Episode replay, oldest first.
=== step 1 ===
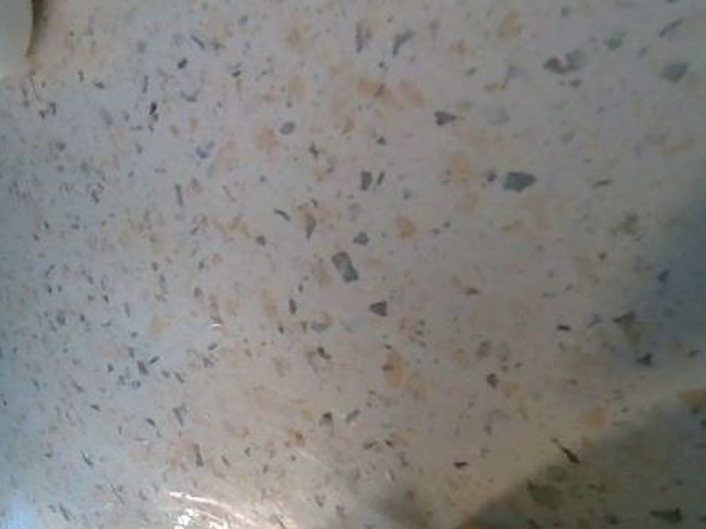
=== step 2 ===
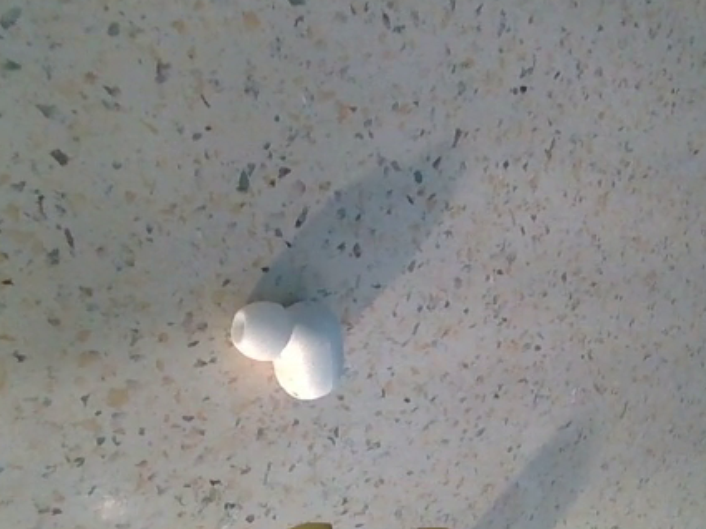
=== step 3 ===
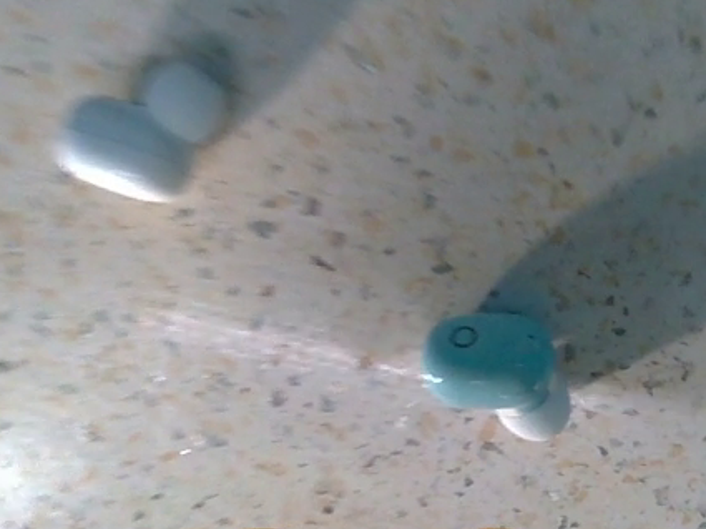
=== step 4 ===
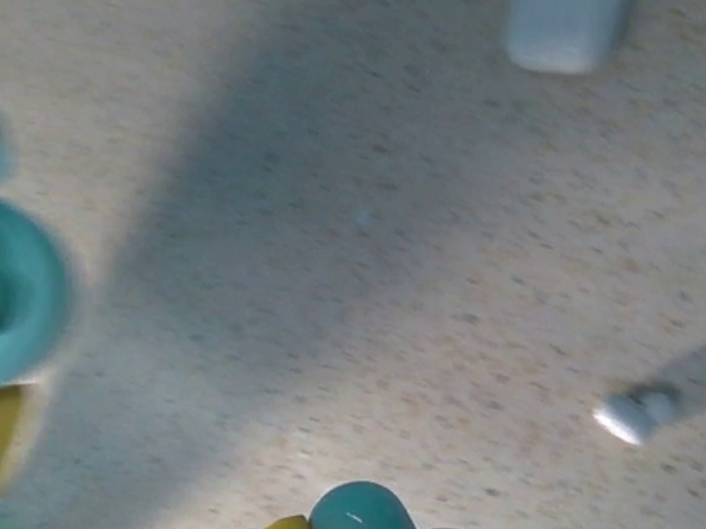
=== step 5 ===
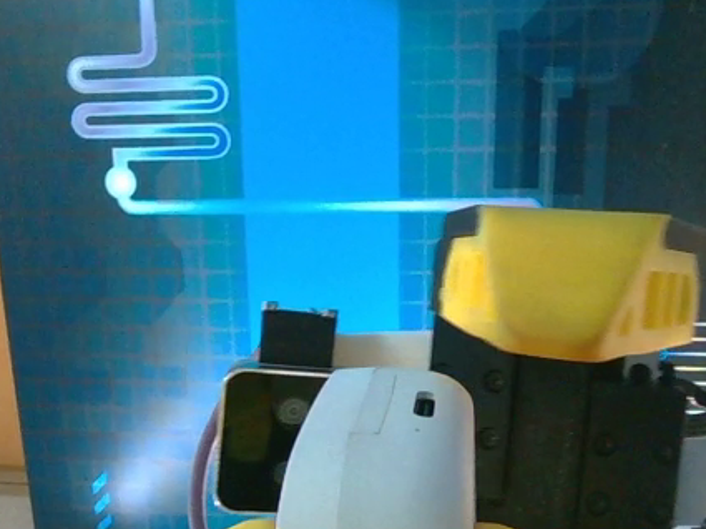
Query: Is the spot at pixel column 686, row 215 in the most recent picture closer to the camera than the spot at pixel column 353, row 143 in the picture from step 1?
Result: no
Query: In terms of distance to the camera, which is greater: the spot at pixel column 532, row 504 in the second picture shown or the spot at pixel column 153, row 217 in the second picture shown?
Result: the spot at pixel column 532, row 504 in the second picture shown
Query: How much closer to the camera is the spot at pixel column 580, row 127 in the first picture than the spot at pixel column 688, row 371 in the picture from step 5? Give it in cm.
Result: 69.8 centimetres
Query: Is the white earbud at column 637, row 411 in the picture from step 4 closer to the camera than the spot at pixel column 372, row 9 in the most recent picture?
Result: yes
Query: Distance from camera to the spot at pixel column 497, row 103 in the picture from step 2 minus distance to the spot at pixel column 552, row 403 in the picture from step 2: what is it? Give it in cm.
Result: -5.1 centimetres
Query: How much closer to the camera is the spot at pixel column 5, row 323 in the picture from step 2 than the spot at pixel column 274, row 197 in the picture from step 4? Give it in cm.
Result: 23.1 centimetres
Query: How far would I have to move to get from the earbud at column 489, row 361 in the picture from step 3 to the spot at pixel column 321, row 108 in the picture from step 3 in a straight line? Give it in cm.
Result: 4.8 centimetres
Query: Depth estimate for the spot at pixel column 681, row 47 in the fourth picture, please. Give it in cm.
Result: 25.2 centimetres
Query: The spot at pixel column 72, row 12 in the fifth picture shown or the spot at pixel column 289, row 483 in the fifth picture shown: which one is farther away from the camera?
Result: the spot at pixel column 72, row 12 in the fifth picture shown
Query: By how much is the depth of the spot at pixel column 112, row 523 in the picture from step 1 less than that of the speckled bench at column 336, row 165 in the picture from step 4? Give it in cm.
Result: 17.1 centimetres
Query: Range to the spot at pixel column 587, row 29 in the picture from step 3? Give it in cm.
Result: 9.4 centimetres
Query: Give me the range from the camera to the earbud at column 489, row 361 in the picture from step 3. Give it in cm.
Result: 10.2 centimetres
